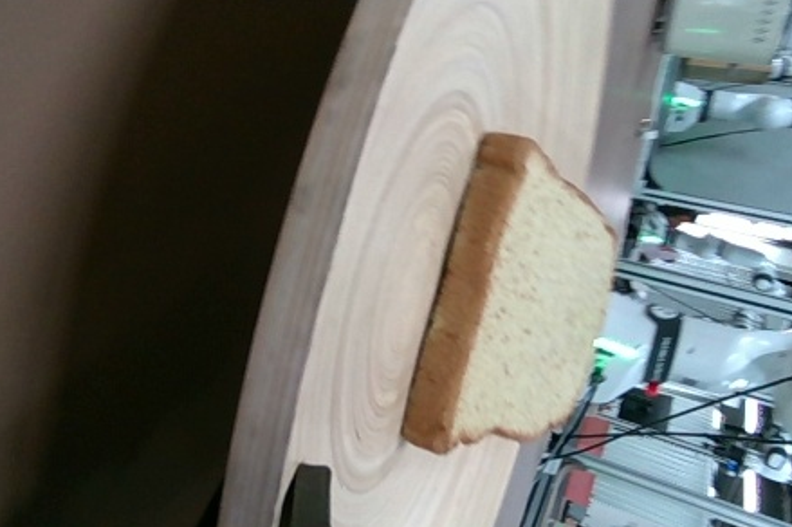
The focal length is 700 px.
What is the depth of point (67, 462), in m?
0.129
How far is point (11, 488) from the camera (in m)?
0.117
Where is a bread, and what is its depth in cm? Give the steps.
Position in the image: (524, 289)
Opposite edges: (485, 435), (557, 172)
Size in the image = sqrt((557 - 485)**2 + (435 - 172)**2) = 273 px
True size ~ 8.8 cm
Distance = focal length * true size / size in the image = 700 * 8.8 / 273 = 22.6 cm
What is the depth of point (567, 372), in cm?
26.1
